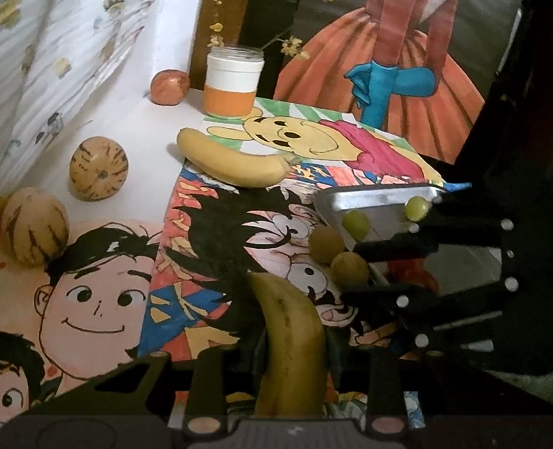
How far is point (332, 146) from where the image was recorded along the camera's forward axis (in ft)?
1.443

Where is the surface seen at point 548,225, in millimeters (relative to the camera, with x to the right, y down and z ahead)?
(148, -5, 125)

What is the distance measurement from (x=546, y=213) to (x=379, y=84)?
0.705 metres

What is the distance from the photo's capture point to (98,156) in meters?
0.217

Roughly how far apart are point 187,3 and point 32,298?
50.1 cm

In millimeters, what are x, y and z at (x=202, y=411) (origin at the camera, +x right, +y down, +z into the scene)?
(-18, 43, 63)

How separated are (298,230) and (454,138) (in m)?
0.810

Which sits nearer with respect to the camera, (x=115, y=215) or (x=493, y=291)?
(x=493, y=291)

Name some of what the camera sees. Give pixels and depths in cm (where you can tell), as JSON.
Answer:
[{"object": "tray", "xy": [377, 198], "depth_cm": 31.8}, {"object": "red fruit", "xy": [169, 86], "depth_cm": 43.3}, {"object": "orange-and-white jar", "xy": [233, 81], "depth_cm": 41.4}, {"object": "dark wooden post", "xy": [525, 70], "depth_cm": 66.3}, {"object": "printed cloth", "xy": [39, 50]}, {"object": "yellow-brown banana", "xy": [288, 328], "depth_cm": 14.2}]

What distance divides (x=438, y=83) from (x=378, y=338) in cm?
80.1

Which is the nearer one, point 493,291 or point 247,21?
point 493,291

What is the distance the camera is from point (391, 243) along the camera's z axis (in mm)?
197

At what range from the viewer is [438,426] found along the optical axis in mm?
47

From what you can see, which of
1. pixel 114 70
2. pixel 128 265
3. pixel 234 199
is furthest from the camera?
pixel 114 70

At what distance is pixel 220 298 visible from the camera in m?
0.185

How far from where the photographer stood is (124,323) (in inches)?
6.09

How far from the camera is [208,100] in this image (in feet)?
1.434

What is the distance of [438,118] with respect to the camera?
78.5 cm
